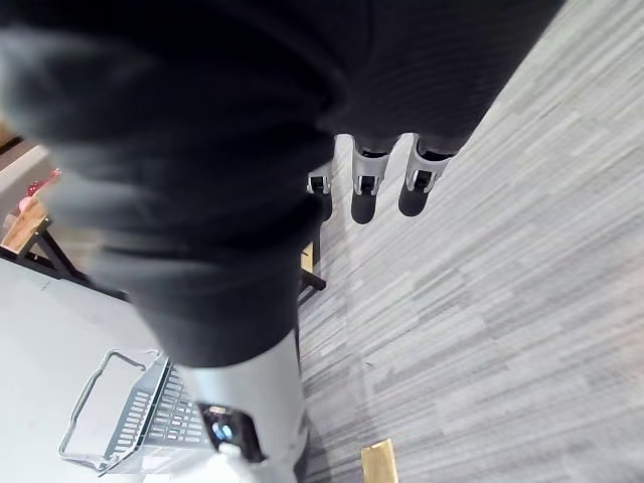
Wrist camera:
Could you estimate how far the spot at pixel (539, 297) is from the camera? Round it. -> Roughly 60cm.
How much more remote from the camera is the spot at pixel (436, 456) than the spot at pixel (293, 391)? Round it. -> Roughly 55cm.
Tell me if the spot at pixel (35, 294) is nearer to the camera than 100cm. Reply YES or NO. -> NO.
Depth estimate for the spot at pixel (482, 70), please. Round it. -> Roughly 6cm.
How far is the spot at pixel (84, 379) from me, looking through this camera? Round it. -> Roughly 118cm.
